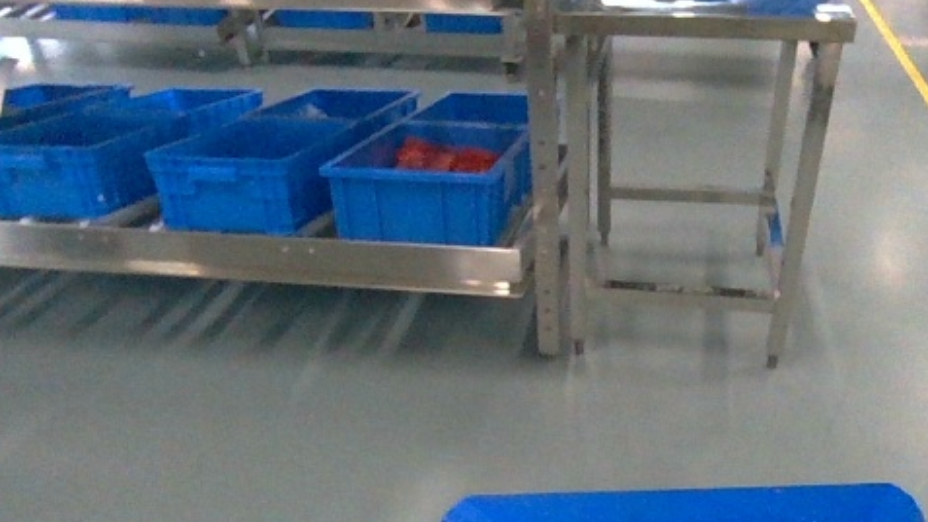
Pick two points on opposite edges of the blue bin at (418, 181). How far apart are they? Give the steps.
Actual span ≈ 40.1 cm
Edges: (325, 176), (521, 188)
Span in pixels = sqrt((521 - 325)^2 + (188 - 176)^2) = 196 px
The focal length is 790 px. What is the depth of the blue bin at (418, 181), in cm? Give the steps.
Depth = focal length * actual span / span in pixels = 790 * 40.1 / 196 = 161.6 cm
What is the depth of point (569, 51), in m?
1.475
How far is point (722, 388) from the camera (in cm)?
181.3
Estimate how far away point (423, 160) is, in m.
1.868
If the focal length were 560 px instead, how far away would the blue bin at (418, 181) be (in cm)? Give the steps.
Depth = focal length * actual span / span in pixels = 560 * 40.1 / 196 = 114.6 cm
